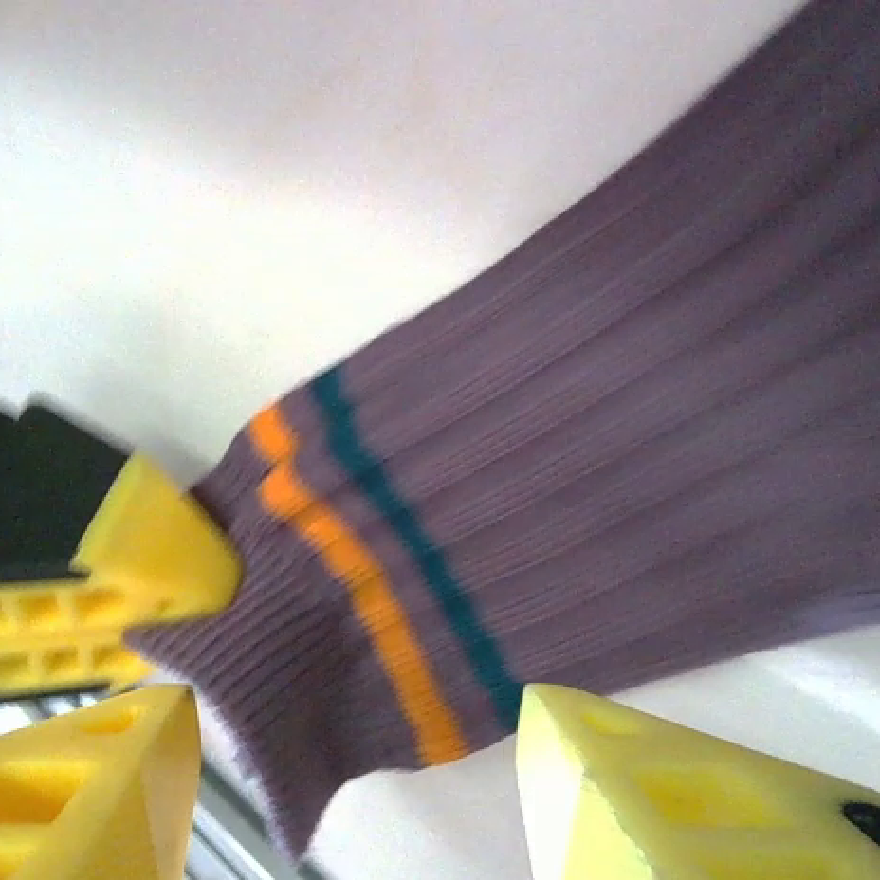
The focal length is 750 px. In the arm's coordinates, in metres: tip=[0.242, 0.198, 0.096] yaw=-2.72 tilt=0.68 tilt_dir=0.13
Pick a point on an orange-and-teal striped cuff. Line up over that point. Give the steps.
Orange-and-teal striped cuff: at (382, 571)
Spot straight below the gripper: (601, 525)
Error right in the picture ≈ -0.047 m
Error up in the picture ≈ -0.019 m
Picture right, in the arm's axes = (cos(yaw), sin(yaw)) = (cos(-2.72), sin(-2.72)) = (-0.912, -0.409)
Picture up, in the arm's axes = (-sin(yaw), cos(yaw)) = (0.409, -0.912)
Move = error right * picture right + error up * picture up = -0.047 * (-0.912, -0.409) + (-0.019) * (0.409, -0.912) = (0.035, 0.037) m
Target = tip + move = (0.242, 0.198) + (0.035, 0.037) = (0.277, 0.235) m
Length of the move = sqrt(0.035^2 + 0.037^2) = 0.051 m
Lined up to begin with (within 0.02 m)? 0.051 >= 0.02, so no
